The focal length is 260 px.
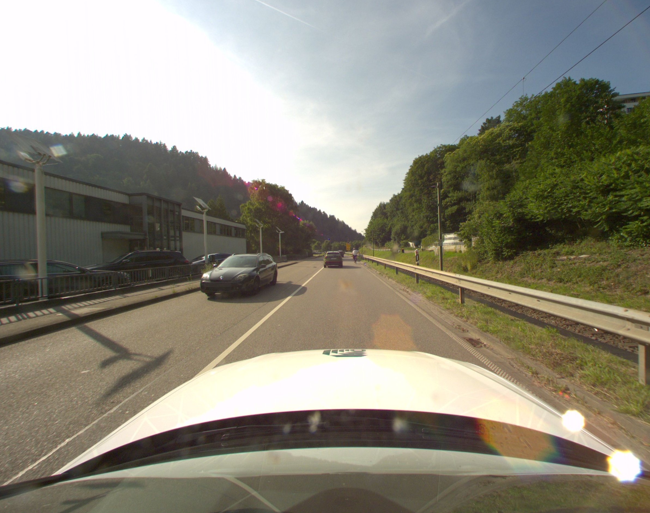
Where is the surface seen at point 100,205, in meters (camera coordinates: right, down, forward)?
(-15.06, -3.45, 18.75)

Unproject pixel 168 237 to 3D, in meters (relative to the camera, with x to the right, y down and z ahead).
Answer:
(-13.44, -1.61, 23.74)

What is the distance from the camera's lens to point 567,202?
1372cm

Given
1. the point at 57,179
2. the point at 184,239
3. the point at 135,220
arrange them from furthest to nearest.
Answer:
the point at 184,239, the point at 135,220, the point at 57,179

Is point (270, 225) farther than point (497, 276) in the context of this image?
Yes

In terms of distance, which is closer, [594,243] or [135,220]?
[594,243]

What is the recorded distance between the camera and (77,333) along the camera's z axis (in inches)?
212

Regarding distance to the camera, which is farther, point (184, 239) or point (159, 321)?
point (184, 239)

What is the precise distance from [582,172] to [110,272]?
2166 centimetres

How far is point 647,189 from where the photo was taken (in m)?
9.77

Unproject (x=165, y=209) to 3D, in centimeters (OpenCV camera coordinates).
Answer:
(-1478, -432, 2545)

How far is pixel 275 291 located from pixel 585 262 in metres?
15.4

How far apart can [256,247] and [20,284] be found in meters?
45.8

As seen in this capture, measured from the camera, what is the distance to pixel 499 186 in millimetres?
50541

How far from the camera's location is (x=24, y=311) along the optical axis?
695 cm

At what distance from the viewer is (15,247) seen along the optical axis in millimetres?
14145

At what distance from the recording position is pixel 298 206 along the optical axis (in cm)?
5421

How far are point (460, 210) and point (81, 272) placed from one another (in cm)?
7496

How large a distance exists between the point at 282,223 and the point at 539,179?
40402 millimetres

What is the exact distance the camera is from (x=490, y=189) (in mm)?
52830

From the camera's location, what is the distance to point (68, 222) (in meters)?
16.7

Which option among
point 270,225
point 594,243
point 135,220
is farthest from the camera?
point 270,225

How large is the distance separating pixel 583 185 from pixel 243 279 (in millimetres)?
17109
